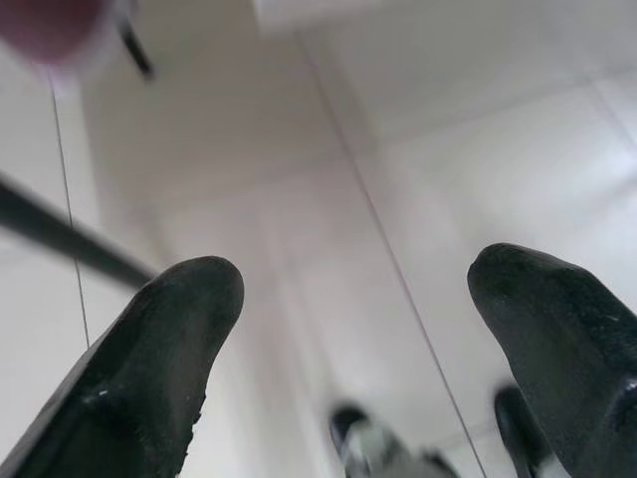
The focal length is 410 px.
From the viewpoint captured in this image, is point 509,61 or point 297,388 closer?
point 297,388

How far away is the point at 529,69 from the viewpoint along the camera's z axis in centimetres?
95.6

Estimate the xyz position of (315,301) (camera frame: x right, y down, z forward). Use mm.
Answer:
(-16, 113, 736)

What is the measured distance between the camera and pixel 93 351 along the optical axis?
0.209 ft

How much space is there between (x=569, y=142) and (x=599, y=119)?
0.096m

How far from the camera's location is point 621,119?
0.905 meters

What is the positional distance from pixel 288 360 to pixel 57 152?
26.30 inches

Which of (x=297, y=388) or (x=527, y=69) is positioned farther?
(x=527, y=69)

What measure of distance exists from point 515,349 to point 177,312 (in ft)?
0.221

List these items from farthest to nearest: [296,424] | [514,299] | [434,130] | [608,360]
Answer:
[434,130]
[296,424]
[514,299]
[608,360]

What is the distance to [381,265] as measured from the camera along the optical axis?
2.495ft

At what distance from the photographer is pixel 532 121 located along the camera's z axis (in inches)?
35.98

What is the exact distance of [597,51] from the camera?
0.964m

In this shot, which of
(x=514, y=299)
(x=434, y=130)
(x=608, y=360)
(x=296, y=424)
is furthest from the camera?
(x=434, y=130)

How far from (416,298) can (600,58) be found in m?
0.757

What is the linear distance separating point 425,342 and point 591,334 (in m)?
0.682

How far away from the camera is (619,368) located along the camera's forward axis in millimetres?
58

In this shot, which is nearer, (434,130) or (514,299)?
(514,299)

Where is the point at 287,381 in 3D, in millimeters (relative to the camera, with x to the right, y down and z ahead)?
(-62, 242, 686)

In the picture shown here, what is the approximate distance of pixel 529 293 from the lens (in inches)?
3.06

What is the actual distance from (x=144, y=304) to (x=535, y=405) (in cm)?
7.6

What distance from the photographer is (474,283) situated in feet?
0.324

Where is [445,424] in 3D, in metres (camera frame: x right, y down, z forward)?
(0.201, 0.308, 0.670)
